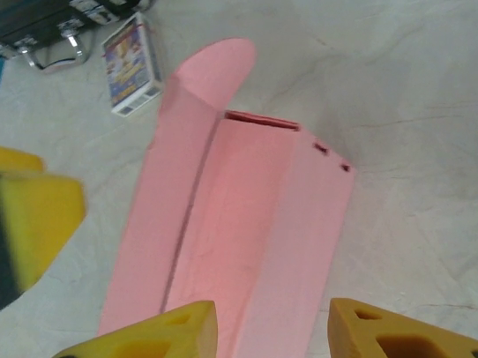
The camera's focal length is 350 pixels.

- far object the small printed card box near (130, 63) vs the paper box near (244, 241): The small printed card box.
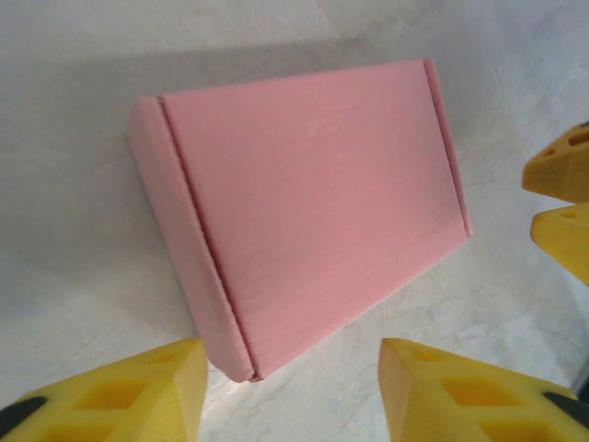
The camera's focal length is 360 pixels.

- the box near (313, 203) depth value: 0.140 m.
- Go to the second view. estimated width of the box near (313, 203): 0.099 m.
